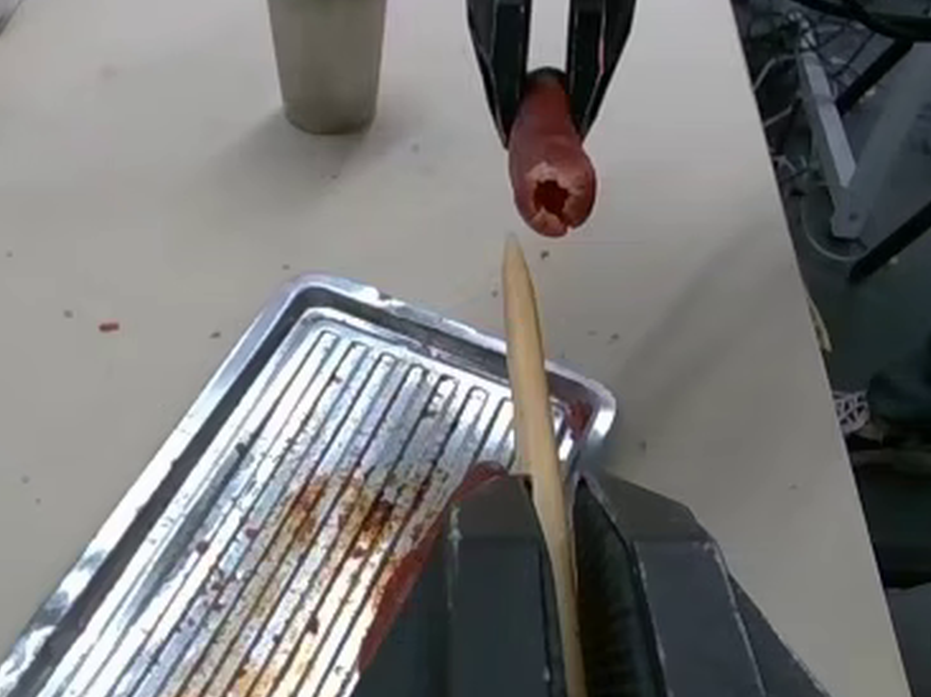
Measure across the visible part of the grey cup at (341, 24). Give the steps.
True size ≈ 5.0 cm
Edge pixels: (270, 24), (382, 24)
Apparent size = 382 - 270 = 112 px
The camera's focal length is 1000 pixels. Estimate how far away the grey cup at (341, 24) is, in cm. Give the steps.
Depth = focal length · true size / apparent size = 1000 · 5.0 / 112 = 44.6 cm
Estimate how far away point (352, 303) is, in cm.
39.6
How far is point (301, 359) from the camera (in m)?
0.38
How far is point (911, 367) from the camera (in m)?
1.19
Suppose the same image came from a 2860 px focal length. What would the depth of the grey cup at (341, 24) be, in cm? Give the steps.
Depth = focal length · true size / apparent size = 2860 · 5.0 / 112 = 127.7 cm
